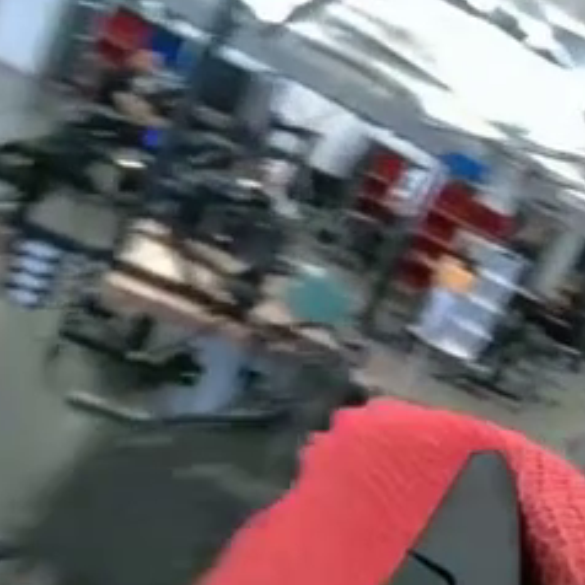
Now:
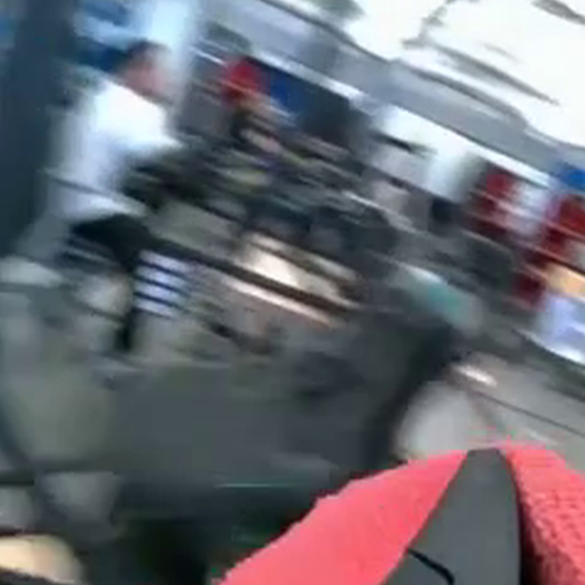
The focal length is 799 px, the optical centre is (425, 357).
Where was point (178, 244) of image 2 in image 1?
[48, 228]
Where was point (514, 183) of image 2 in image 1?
[400, 163]
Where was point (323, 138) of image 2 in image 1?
[211, 107]
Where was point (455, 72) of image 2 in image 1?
[352, 49]
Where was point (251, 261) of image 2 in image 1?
[129, 249]
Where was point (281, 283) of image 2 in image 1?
[160, 274]
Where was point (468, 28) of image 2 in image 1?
[365, 7]
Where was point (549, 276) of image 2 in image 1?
[435, 265]
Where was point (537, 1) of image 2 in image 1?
out of view
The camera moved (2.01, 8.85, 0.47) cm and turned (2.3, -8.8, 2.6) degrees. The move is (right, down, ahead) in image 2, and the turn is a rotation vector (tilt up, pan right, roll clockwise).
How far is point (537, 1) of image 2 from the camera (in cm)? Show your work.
In image 1: out of view, so can't triangulate
Estimated depth ≈ 403.2 cm
